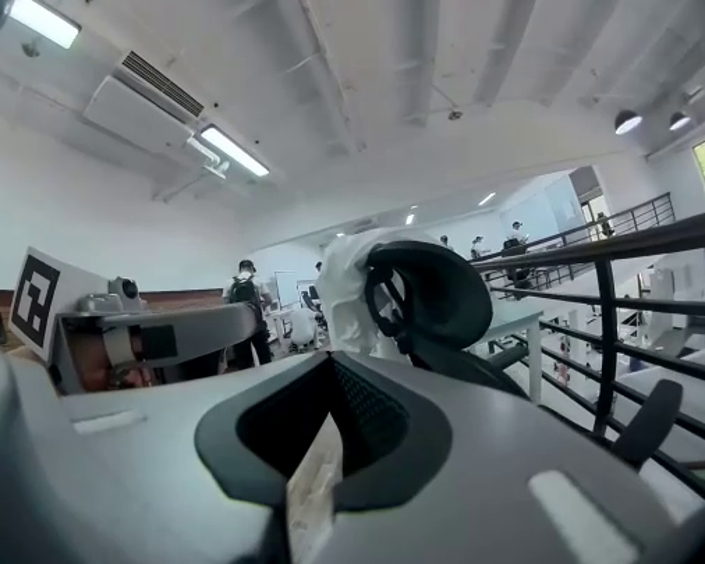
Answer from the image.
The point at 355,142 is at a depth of 302.4 cm.
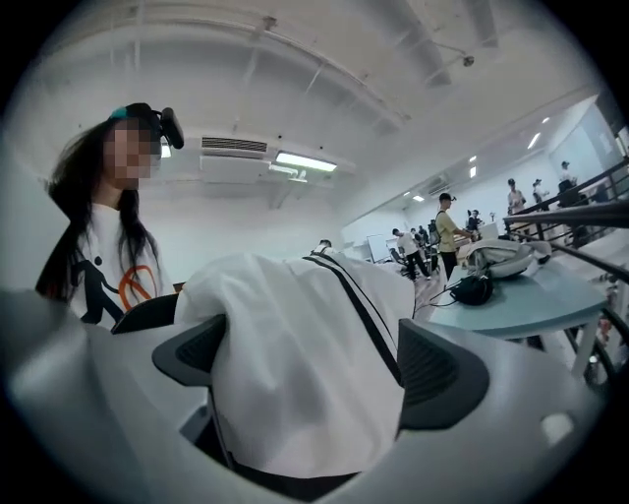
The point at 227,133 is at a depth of 171.7 cm.
